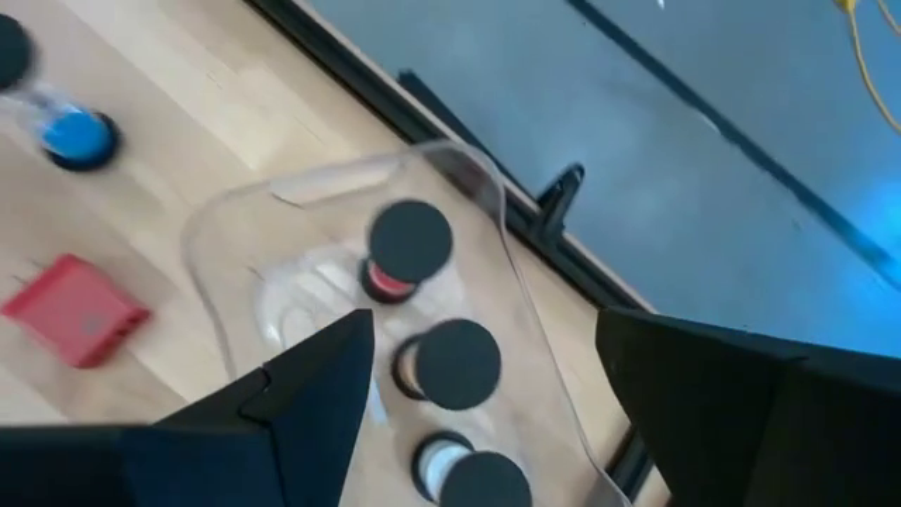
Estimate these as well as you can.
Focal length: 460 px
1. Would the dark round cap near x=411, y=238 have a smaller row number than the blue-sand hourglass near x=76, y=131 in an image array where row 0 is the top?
no
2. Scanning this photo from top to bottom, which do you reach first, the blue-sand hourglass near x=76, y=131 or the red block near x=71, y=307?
the blue-sand hourglass
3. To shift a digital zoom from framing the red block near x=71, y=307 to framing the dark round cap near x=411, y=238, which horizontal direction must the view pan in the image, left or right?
right
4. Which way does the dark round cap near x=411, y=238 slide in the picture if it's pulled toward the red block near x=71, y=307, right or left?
left
